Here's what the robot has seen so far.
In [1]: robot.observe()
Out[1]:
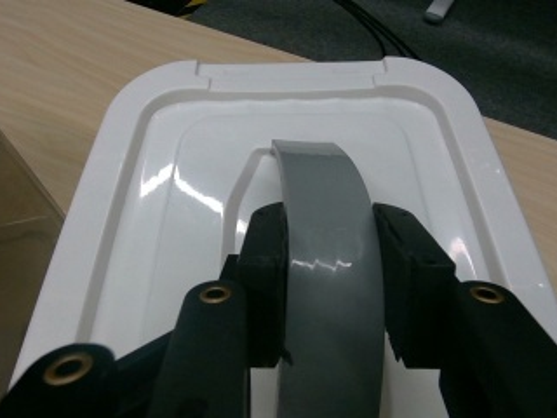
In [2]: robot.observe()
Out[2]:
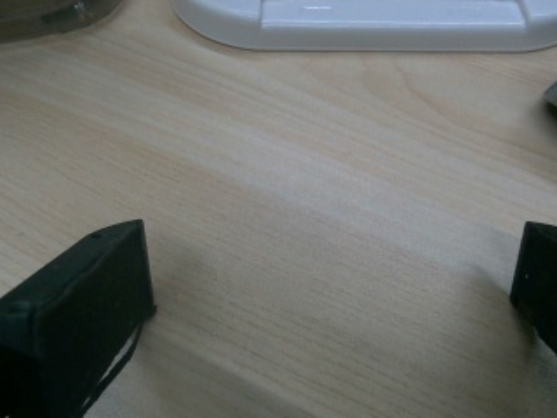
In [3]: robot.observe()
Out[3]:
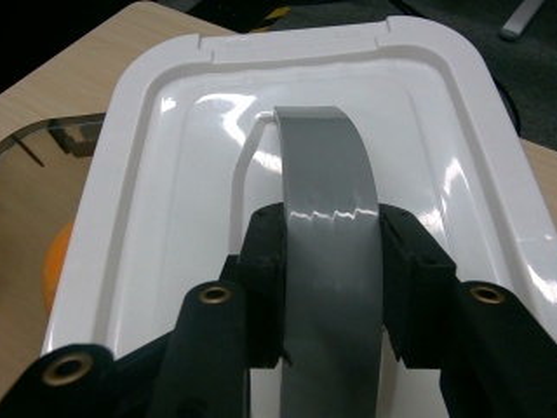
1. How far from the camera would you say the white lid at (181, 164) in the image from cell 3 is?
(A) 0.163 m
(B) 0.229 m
A
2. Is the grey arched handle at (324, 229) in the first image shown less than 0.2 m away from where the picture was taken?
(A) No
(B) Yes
B
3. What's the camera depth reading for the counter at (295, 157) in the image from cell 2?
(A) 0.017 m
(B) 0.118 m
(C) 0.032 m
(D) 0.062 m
B
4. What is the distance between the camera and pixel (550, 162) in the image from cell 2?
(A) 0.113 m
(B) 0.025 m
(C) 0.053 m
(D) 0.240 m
A
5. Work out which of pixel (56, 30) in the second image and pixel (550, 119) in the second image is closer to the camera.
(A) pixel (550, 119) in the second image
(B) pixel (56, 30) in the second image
A
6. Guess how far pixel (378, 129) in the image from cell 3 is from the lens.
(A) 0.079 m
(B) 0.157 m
B
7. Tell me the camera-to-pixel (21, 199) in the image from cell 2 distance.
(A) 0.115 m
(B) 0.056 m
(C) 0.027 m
A
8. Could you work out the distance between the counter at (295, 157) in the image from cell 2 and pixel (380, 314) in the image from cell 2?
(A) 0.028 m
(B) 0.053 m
B
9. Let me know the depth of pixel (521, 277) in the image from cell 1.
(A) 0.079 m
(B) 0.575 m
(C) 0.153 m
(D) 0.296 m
C
